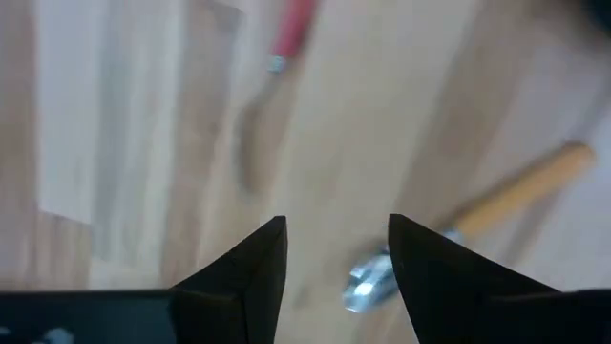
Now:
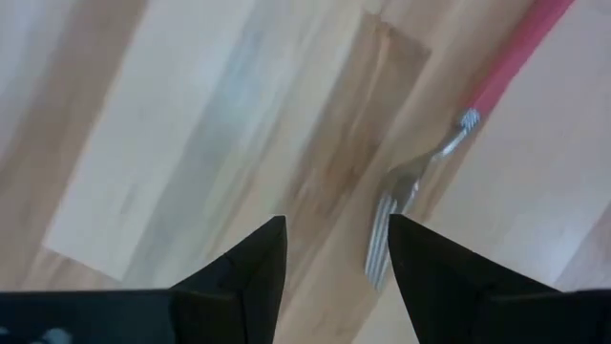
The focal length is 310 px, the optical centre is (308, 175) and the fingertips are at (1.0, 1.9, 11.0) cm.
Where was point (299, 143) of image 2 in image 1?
[170, 109]
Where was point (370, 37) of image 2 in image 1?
[196, 13]
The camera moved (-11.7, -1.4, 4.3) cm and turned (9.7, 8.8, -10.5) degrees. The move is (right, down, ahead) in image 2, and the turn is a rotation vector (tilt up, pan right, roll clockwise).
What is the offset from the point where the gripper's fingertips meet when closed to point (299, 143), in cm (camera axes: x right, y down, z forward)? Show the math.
Same point in image 1: (170, 109)
Lens distortion: small
With the camera's turn undone = (170, 109) rotated by (-9.7, -8.8, 10.5) degrees = (124, 130)
Parallax in x = 124 - 299 = -175 px
Pixels from centre = 124 - 308 = -184 px
Depth = (focal length × move right - pixels from centre × move ahead) / parallax = (310 × (-11.7) - (-184) × 4.3) / (-175) = (-3627 - (-791.2)) / (-175) = -2835.8 / (-175) = 16.2 cm
Right of the camera = (x - centre x) × depth / focal length = (299 - 308) × 16.2 / 310 = -0.5 cm
Down from the camera = (y - centre y) × depth / focal length = (143 - 175) × 16.2 / 310 = -1.7 cm
From the fingertips = (right, down, depth) - fingertips = (-0.5, -1.7, 16.2) - (1.0, 1.9, 11.0) = (-1.5, -3.6, 5.2) cm
Between the fingers? no
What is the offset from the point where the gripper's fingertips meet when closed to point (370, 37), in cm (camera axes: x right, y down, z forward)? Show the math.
Same point in image 1: (196, 13)
Lens distortion: small
With the camera's turn undone = (196, 13) rotated by (-9.7, -8.8, 10.5) degrees = (177, 46)
Parallax in x = 177 - 370 = -193 px
Pixels from centre = 177 - 308 = -131 px
Depth = (focal length × move right - pixels from centre × move ahead) / parallax = (310 × (-11.7) - (-131) × 4.3) / (-193) = (-3627 - (-563.3)) / (-193) = -3063.7 / (-193) = 15.9 cm
Right of the camera = (x - centre x) × depth / focal length = (370 - 308) × 15.9 / 310 = 3.2 cm
Down from the camera = (y - centre y) × depth / focal length = (37 - 175) × 15.9 / 310 = -7.1 cm
From the fingertips = (right, down, depth) - fingertips = (3.2, -7.1, 15.9) - (1.0, 1.9, 11.0) = (2.2, -9.0, 4.9) cm
Between the fingers? no
